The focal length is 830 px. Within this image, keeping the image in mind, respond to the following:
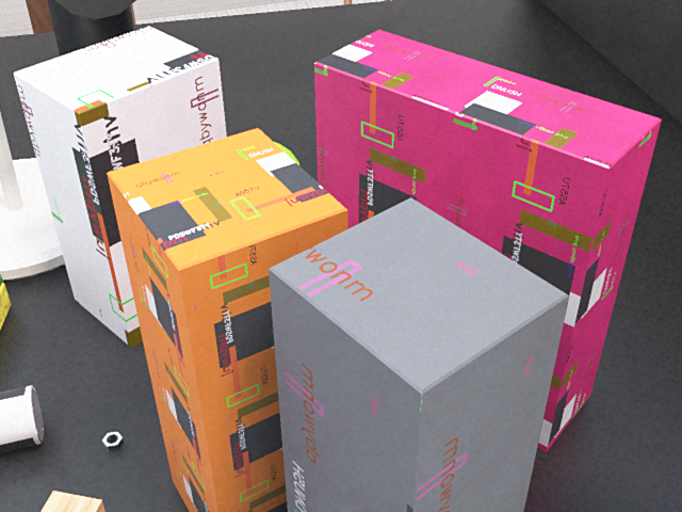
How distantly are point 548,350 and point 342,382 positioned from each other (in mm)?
69

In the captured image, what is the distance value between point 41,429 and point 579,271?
310 mm

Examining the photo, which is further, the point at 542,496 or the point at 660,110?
the point at 660,110

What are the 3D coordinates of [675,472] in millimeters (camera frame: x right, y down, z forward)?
(185, 120, 458)

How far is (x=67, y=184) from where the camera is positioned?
0.49 meters

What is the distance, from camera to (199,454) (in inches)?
14.25

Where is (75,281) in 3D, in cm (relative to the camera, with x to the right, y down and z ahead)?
(-17.8, 1.7, 55.8)

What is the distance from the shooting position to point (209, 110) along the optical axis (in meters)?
0.50

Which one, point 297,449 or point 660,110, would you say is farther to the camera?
point 660,110

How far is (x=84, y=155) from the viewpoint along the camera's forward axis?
453mm

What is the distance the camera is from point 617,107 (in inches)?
15.57

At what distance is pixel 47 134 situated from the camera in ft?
1.57

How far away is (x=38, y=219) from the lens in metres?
0.62

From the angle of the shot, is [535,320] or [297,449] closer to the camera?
[535,320]

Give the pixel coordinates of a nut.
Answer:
(113, 437)

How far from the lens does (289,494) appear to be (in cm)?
35.0

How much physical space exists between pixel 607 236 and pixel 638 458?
0.15 metres

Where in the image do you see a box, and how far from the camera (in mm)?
(217, 305), 303 mm

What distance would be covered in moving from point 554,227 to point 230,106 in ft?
1.57
